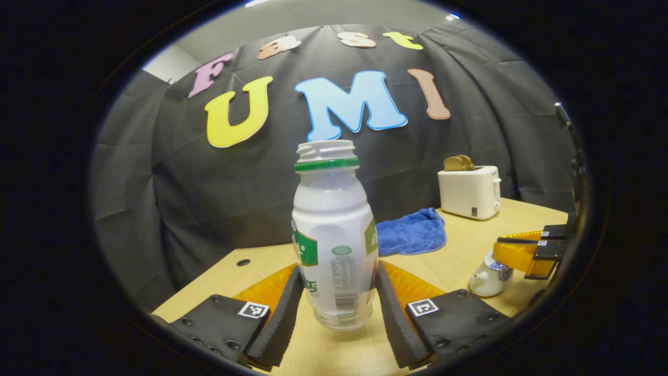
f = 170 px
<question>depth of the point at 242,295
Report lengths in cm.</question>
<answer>7.8</answer>
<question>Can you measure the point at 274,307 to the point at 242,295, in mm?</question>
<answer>26</answer>
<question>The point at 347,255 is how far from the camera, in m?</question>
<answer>0.092</answer>
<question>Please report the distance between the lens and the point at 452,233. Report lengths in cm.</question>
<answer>38.2</answer>
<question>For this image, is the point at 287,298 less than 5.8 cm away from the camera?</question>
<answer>nope</answer>
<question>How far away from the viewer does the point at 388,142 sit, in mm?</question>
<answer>555</answer>
